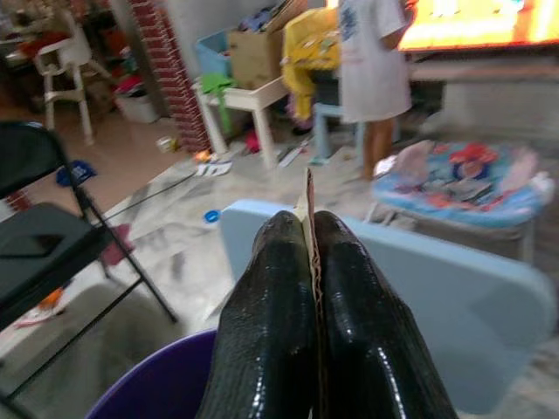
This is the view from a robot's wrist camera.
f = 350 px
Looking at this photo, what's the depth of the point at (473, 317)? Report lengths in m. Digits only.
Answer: 0.314
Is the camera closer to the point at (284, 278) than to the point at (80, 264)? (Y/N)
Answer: Y
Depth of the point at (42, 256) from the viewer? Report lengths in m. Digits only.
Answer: 0.870
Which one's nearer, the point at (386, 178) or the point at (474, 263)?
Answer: point at (474, 263)
